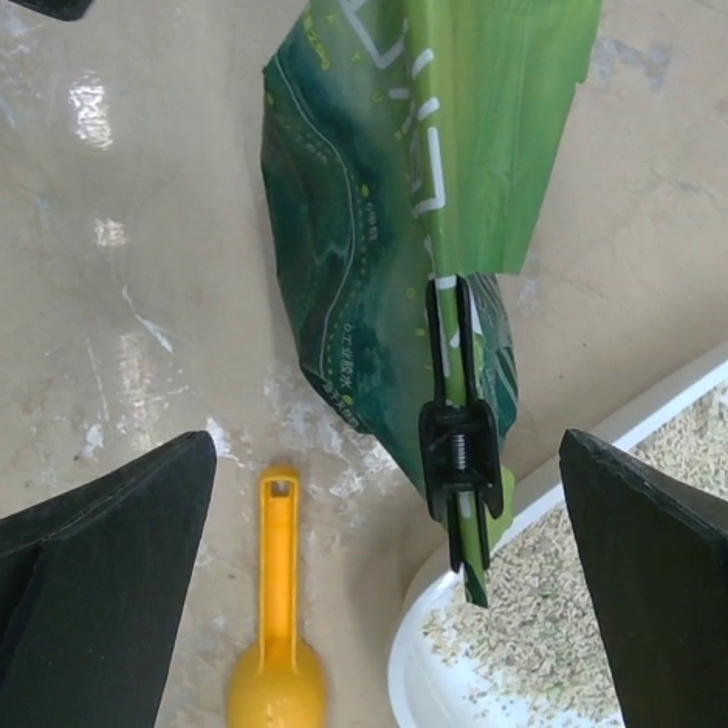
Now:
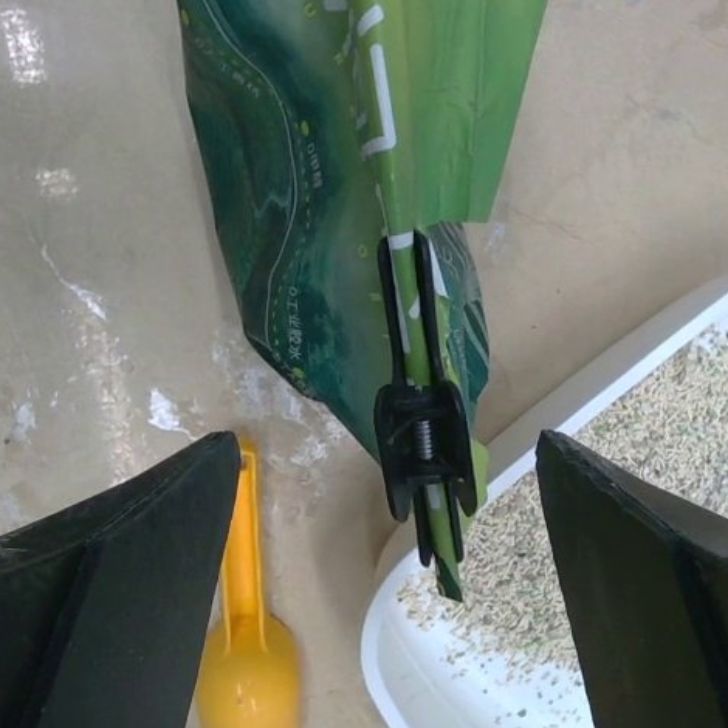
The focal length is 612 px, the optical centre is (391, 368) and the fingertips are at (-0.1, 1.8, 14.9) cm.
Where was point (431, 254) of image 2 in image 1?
[470, 297]
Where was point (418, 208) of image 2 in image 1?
[460, 259]
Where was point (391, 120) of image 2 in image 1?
[441, 185]
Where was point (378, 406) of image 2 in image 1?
[422, 418]
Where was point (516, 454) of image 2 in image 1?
[541, 491]
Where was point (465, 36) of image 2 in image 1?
[504, 118]
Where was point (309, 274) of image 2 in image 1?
[362, 313]
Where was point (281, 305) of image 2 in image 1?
[336, 340]
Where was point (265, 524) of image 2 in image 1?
[302, 550]
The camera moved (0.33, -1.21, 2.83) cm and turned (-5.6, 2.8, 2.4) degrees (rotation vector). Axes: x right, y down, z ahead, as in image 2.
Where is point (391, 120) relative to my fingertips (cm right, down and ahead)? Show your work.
In image 1: (441, 185)
Lens distortion: small
With the camera's turn undone = (441, 185) rotated by (5.6, -2.8, -2.4) degrees = (403, 117)
Parallax in x = 403 - 391 = 12 px
Pixels from centre = 403 - 391 = 12 px
Depth = (focal length * move right - pixels from centre * move ahead) / parallax = (612 * 0.33 - 12 * 2.83) / 12 = (201.96 - 33.96) / 12 = 168 / 12 = 14.0 cm
Right of the camera = (x - centre x) * depth / focal length = (391 - 391) * 14.0 / 612 = 0.0 cm
Down from the camera = (y - centre y) * depth / focal length = (120 - 368) * 14.0 / 612 = -5.7 cm
Offset = (right, down, depth) - fingertips = (0.0, -5.7, 14.0) - (-0.1, 1.8, 14.9) = (0.1, -7.5, -0.9) cm
Would closing now pinch that exact spot? no
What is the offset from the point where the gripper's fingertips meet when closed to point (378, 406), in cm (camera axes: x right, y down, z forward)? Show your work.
In image 1: (422, 418)
Lens distortion: small
With the camera's turn undone = (422, 418) rotated by (5.6, -2.8, -2.4) degrees = (393, 357)
Parallax in y = 357 - 406 = -49 px
Pixels from centre = 357 - 368 = -11 px
Depth = (focal length * move down - pixels from centre * move ahead) / parallax = (612 * (-1.21) - (-11) * 2.83) / (-49) = (-740.52 - (-31.13)) / (-49) = -709.39 / (-49) = 14.5 cm
Right of the camera = (x - centre x) * depth / focal length = (378 - 391) * 14.5 / 612 = -0.3 cm
Down from the camera = (y - centre y) * depth / focal length = (406 - 368) * 14.5 / 612 = 0.9 cm
Offset = (right, down, depth) - fingertips = (-0.3, 0.9, 14.5) - (-0.1, 1.8, 14.9) = (-0.2, -0.9, -0.4) cm
Would closing now pinch that exact spot? yes
